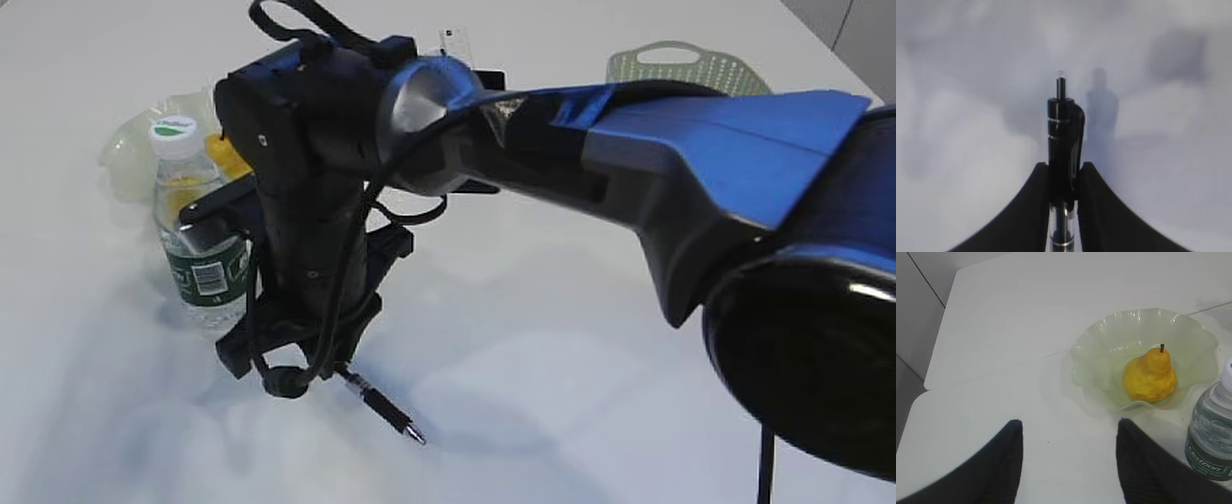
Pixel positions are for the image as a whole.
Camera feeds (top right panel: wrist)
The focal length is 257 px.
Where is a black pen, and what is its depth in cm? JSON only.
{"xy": [1063, 132], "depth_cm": 10.4}
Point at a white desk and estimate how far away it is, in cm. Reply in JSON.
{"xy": [959, 132], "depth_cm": 14.5}
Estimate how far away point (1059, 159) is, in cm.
10.6
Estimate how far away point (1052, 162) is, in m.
0.108
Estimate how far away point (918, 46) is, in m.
0.132
